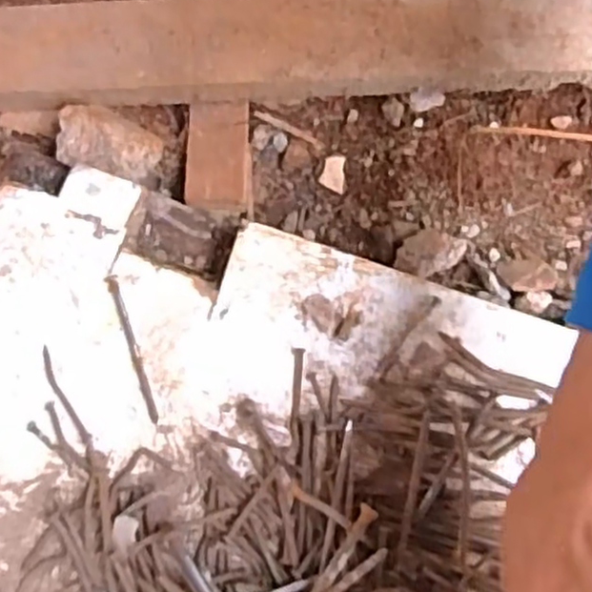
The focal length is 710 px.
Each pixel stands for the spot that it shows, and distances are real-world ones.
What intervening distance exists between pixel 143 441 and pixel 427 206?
20.7cm

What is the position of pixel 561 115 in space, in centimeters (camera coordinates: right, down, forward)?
(15.9, -11.1, 43.5)

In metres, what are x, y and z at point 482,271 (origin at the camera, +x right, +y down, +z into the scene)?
(0.105, -0.018, 0.427)

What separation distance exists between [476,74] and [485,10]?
37 mm

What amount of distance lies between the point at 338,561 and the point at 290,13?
0.275 metres

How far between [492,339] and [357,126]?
14.2 cm

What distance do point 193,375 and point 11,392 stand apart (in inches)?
3.60

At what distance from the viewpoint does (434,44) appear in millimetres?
384

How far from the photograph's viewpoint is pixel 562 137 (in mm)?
436

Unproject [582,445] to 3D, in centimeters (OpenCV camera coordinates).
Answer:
(9.3, 4.6, 26.3)

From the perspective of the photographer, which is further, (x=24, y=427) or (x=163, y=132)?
(x=163, y=132)

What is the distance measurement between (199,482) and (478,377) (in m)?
0.146

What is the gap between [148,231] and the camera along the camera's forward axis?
392 millimetres

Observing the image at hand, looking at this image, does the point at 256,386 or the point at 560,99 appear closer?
the point at 256,386

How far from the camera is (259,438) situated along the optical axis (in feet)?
1.209

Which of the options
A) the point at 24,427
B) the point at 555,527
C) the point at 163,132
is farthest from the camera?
the point at 163,132

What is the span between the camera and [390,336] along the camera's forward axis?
1.244 ft

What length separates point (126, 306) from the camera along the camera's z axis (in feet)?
1.198

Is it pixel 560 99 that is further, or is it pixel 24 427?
pixel 560 99

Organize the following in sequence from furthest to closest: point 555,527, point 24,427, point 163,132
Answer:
point 163,132 > point 24,427 > point 555,527

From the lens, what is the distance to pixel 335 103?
41.9 centimetres

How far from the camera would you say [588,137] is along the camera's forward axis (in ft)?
1.425

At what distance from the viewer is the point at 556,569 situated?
260 mm
